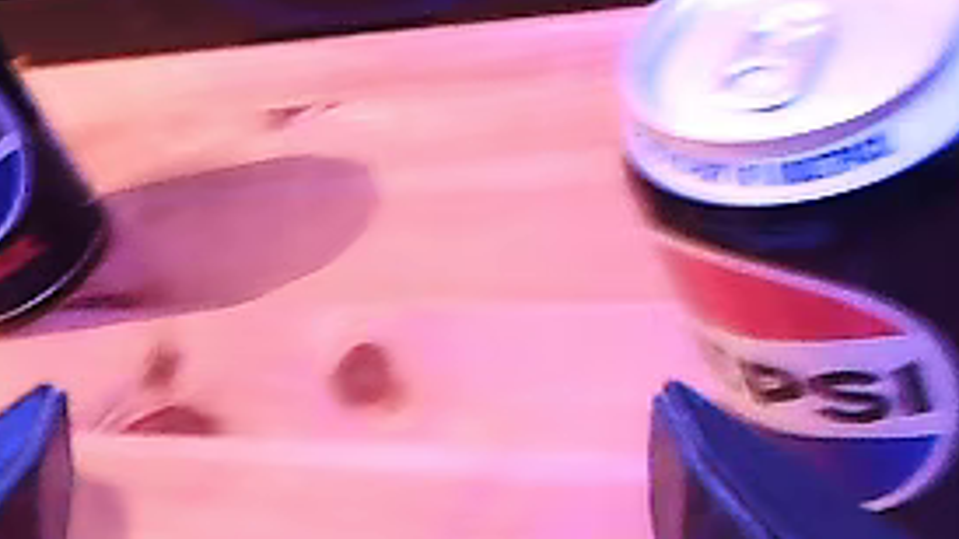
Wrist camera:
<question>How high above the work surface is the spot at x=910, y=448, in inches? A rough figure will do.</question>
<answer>2</answer>
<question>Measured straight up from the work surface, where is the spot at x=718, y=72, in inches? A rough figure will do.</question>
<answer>4</answer>
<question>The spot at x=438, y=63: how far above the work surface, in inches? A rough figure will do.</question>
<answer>0</answer>
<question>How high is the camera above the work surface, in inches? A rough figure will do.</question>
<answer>10</answer>
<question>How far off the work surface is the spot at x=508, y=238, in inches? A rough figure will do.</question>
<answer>0</answer>
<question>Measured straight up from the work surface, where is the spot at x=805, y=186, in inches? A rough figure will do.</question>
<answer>4</answer>
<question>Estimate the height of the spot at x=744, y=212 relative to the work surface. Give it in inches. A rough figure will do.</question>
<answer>4</answer>
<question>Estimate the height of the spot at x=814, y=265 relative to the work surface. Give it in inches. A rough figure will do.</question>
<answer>4</answer>
